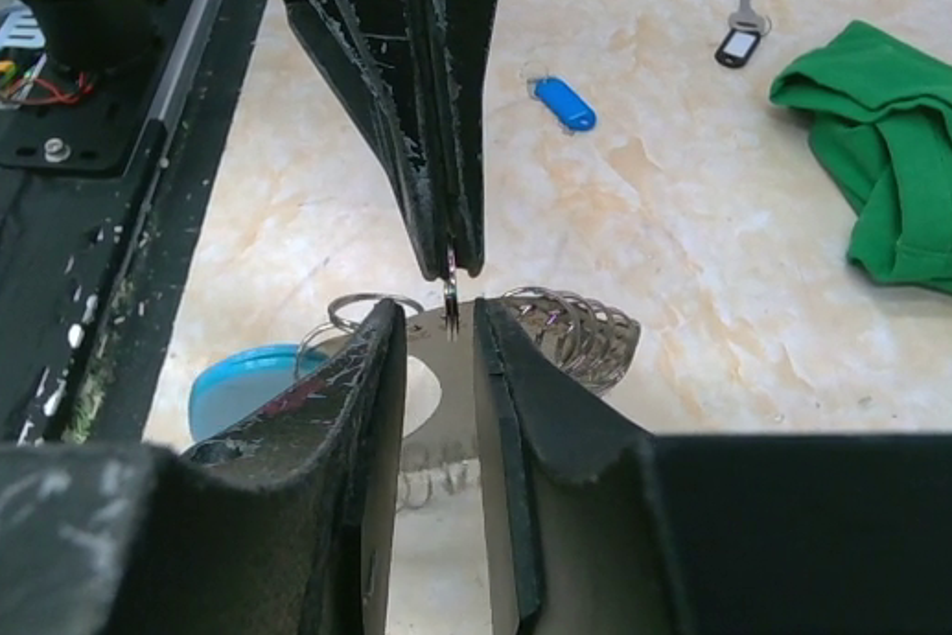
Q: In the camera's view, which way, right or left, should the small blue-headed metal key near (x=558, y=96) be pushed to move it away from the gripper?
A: Right
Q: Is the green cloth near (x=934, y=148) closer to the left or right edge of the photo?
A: Right
